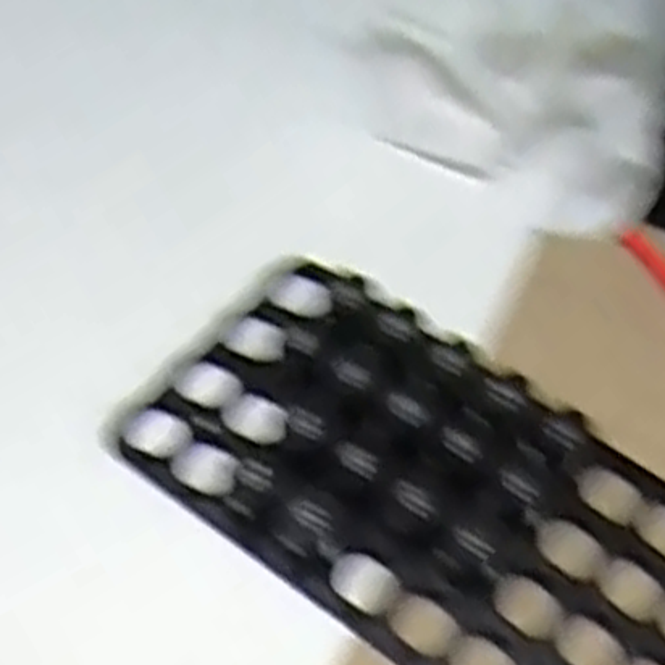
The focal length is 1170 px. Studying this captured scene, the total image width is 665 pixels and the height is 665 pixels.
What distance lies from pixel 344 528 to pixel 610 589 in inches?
3.29

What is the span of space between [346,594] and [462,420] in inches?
2.59

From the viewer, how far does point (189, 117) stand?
653 millimetres

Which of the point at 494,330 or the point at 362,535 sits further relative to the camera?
the point at 494,330

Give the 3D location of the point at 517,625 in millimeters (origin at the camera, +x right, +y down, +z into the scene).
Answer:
(55, 88, 346)

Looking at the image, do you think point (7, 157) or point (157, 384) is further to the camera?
point (7, 157)

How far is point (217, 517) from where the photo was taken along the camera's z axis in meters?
0.364

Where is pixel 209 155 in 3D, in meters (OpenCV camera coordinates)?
(-0.068, -0.098, 0.667)

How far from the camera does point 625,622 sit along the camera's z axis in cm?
34.6

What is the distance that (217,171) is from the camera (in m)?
0.672

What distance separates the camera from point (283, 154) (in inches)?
26.90

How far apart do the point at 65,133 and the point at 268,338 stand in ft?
0.877

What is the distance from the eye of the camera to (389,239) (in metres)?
0.733

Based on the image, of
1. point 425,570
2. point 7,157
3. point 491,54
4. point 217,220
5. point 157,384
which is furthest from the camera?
point 217,220

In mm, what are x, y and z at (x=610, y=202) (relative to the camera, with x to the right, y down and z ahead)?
(103, -48, 432)

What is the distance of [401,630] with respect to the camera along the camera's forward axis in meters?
0.346

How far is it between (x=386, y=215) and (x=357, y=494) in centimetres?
38.7

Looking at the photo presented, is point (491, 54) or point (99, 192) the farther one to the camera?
point (99, 192)

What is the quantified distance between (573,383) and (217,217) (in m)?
0.344

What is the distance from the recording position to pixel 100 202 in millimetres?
649

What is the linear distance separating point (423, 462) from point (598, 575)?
6.4 cm

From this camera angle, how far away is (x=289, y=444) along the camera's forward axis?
1.237ft

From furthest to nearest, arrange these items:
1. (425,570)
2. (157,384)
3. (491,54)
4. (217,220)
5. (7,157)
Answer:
(217,220)
(7,157)
(491,54)
(157,384)
(425,570)
